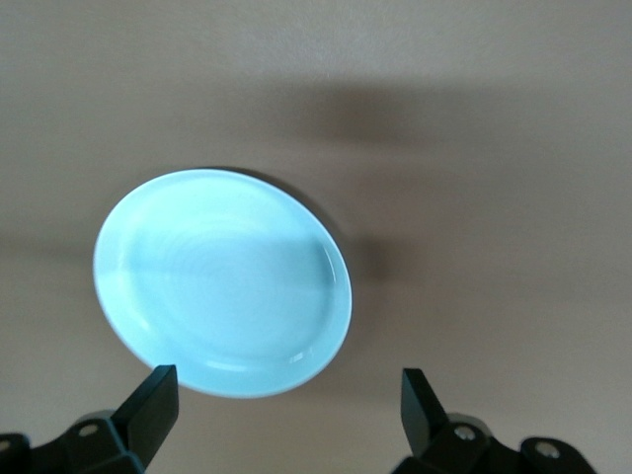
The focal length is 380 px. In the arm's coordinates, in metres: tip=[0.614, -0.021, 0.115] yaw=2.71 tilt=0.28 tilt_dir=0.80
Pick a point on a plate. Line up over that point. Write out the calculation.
Plate: pixel (222, 283)
Where the gripper would land: (316, 264)
Gap right in the image ≈ -0.070 m
Gap up in the image ≈ -0.019 m
Image right, in the arm's axes = (cos(yaw), sin(yaw)) = (cos(2.71), sin(2.71)) = (-0.908, 0.418)
Image up, in the arm's axes = (-sin(yaw), cos(yaw)) = (-0.418, -0.908)
Move = gap right × image right + gap up × image up = -0.070 × (-0.908, 0.418) + (-0.019) × (-0.418, -0.908) = (0.072, -0.012) m
Goal = tip + move = (0.614, -0.021) + (0.072, -0.012) = (0.686, -0.033) m
Length of the move = √(0.072² + (-0.012)²) = 0.073 m
Lined up before the move (within 0.02 m)? 0.073 ≥ 0.02, so no
